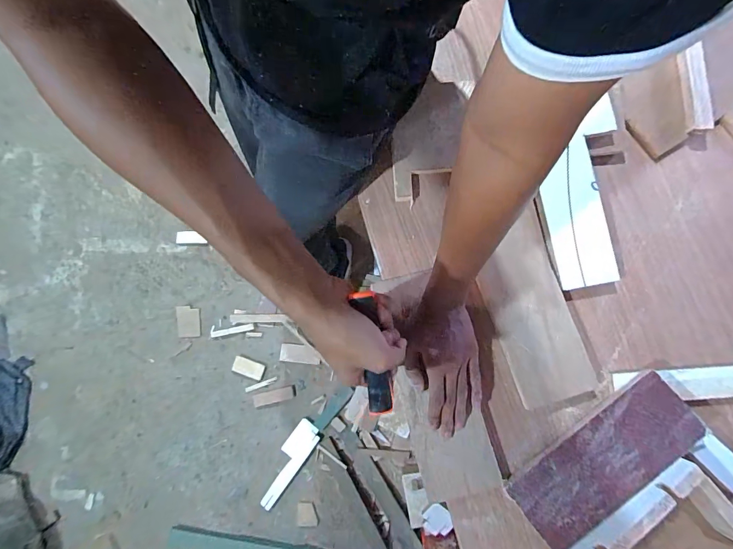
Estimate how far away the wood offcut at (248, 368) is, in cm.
123.3
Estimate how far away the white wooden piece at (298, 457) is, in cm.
117.9
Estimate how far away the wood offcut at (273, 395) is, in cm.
121.9
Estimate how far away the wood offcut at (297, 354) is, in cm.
125.3
